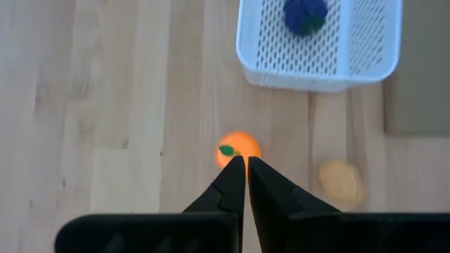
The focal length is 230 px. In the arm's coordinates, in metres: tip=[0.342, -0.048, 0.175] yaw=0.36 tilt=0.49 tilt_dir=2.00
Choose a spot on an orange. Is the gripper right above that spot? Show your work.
Orange: at (238, 144)
Spot straight below the gripper: (240, 164)
Gap right in the picture ≈ -0.005 m
Gap up in the picture ≈ 0.022 m
Picture right, in the arm's axes = (cos(yaw), sin(yaw)) = (cos(0.36), sin(0.36)) = (0.936, 0.352)
Picture up, in the arm's axes = (-sin(yaw), cos(yaw)) = (-0.352, 0.936)
Move = gap right × picture right + gap up × picture up = -0.005 × (0.936, 0.352) + 0.022 × (-0.352, 0.936) = (-0.012, 0.019) m
New position = tip + move = (0.342, -0.048) + (-0.012, 0.019) = (0.330, -0.029) m
Length of the move = √((-0.012)² + 0.019²) = 0.022 m
Lined up (within 0.02 m)? 0.022 ≥ 0.02, so no
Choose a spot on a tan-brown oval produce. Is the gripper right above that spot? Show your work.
Tan-brown oval produce: at (339, 178)
Spot straight below the gripper: (240, 164)
Gap right in the picture ≈ 0.110 m
Gap up in the picture ≈ -0.017 m
Picture right, in the arm's axes = (cos(yaw), sin(yaw)) = (cos(0.36), sin(0.36)) = (0.936, 0.352)
Picture up, in the arm's axes = (-sin(yaw), cos(yaw)) = (-0.352, 0.936)
Move = gap right × picture right + gap up × picture up = 0.110 × (0.936, 0.352) + (-0.017) × (-0.352, 0.936) = (0.109, 0.023) m
New position = tip + move = (0.342, -0.048) + (0.109, 0.023) = (0.451, -0.025) m
Length of the move = √(0.109² + 0.023²) = 0.111 m
Lined up (within 0.02 m)? 0.111 ≥ 0.02, so no
